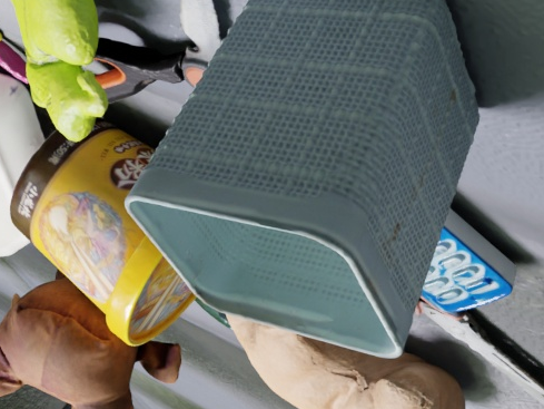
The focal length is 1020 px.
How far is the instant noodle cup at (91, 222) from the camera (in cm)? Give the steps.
Edge pixels: (43, 143), (190, 304)
Real size: about 14.1 cm
Size in pixels = sqrt((190 - 43)^2 + (304 - 143)^2) = 218 px
Distance from the camera = focal length * real size / size in pixels = 1020 * 14.1 / 218 = 66.0 cm
